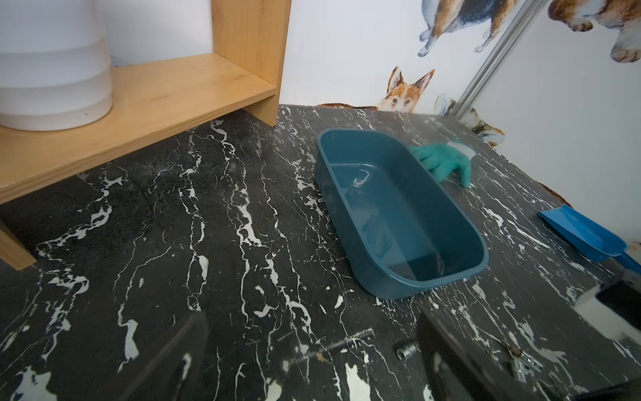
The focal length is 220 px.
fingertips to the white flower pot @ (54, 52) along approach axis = 0.134 m
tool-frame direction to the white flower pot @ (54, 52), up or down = up
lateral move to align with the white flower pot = 0.195 m to the left
